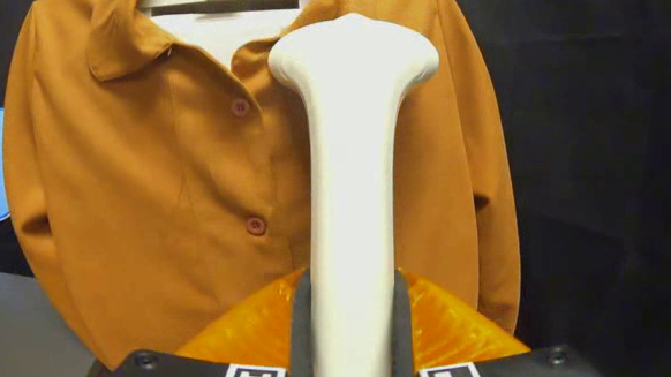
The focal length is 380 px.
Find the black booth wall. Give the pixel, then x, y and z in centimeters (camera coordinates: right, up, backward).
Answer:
(647, 30), at (48.3, 24.5, -38.2)

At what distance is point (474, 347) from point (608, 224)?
2.067 feet

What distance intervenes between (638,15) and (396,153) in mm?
507

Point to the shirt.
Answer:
[152,167]

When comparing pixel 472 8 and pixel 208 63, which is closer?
pixel 208 63

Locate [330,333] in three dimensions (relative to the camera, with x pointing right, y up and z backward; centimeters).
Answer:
(-0.2, -5.3, -11.1)

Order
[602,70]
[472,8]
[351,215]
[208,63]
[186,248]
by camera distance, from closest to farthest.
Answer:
[351,215] < [208,63] < [186,248] < [602,70] < [472,8]

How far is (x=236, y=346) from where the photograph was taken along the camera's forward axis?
0.300ft

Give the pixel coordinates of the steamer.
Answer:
(352, 201)

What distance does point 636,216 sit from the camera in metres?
0.479

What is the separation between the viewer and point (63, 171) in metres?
0.253

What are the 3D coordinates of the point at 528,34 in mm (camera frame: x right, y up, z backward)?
(406, 351, -648)

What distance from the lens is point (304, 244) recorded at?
0.943 feet

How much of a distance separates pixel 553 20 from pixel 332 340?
0.750 m

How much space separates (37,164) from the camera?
252 millimetres

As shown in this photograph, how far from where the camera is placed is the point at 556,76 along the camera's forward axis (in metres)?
0.607

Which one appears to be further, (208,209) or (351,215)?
(208,209)

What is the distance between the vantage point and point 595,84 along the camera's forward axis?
52.0 centimetres

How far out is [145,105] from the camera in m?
0.255
